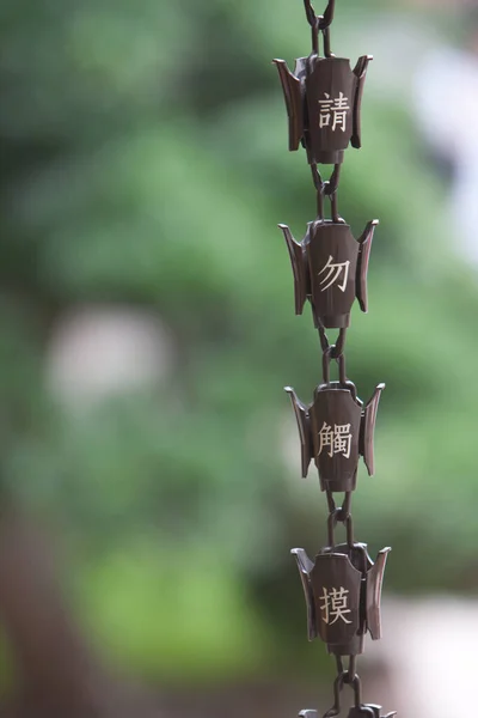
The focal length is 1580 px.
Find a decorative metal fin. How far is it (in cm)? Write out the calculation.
Pixel: (369, 430)
Edges: (368, 474), (378, 384)
Apparent size = √((378 − 368)² + (474 − 384)²) = 91 px
True size ≈ 6.3 cm
Distance = focal length × true size ÷ apparent size = 1580 × 6.3 ÷ 91 = 109.4 cm
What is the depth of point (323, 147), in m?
1.07
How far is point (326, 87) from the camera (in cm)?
106.0
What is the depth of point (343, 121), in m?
1.07
